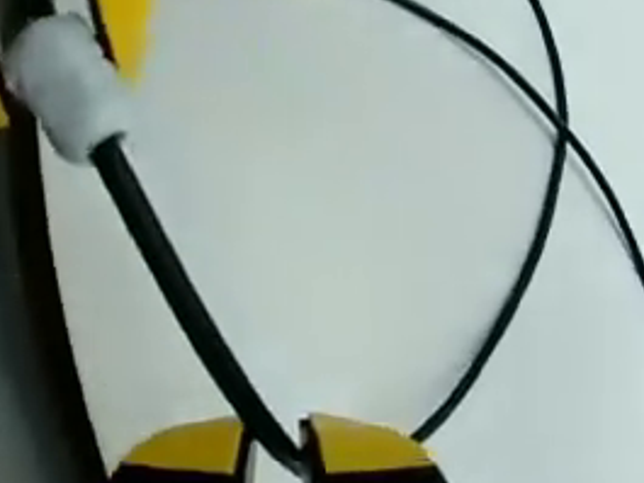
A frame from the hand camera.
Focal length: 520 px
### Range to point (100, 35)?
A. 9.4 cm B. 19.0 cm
A

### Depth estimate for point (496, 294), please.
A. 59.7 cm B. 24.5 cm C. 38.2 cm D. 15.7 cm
B

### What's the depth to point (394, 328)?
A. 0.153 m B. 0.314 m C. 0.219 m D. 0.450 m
C

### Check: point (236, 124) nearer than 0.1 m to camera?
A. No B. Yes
A

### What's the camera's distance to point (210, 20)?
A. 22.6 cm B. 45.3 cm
A

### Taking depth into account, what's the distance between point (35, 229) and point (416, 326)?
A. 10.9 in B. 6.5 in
B

